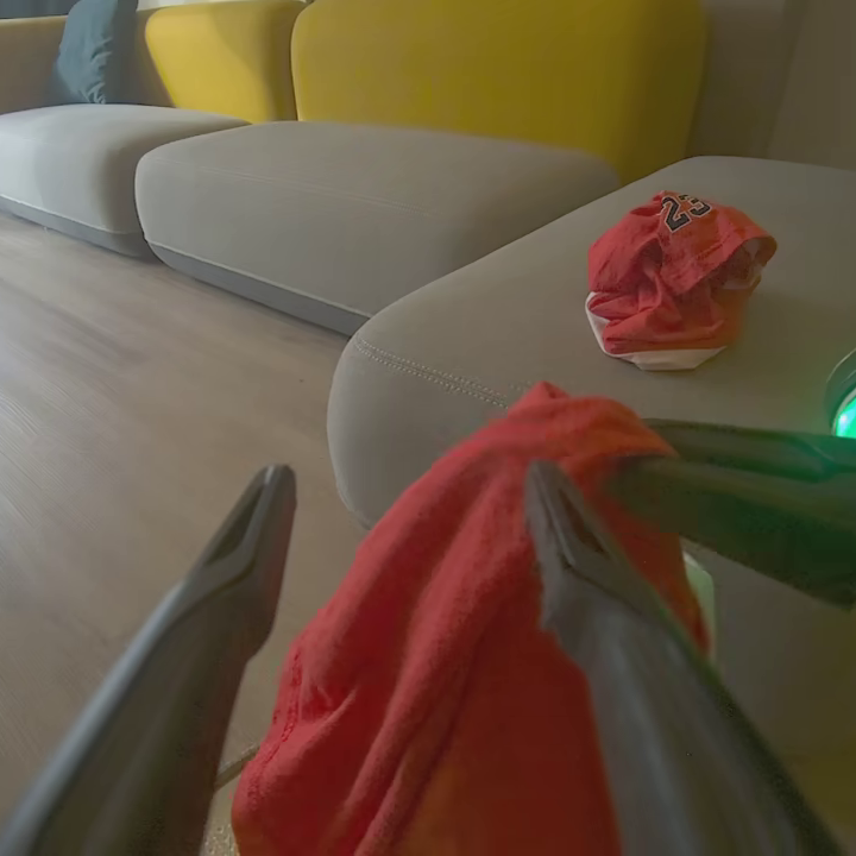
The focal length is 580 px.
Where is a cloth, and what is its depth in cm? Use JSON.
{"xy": [683, 257], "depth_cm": 45.5}
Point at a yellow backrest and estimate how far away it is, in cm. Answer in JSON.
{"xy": [560, 73], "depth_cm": 124.7}
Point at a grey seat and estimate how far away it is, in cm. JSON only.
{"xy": [54, 156], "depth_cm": 167.6}
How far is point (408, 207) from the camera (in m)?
1.00
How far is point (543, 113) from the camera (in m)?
1.30
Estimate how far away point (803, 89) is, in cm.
134.5
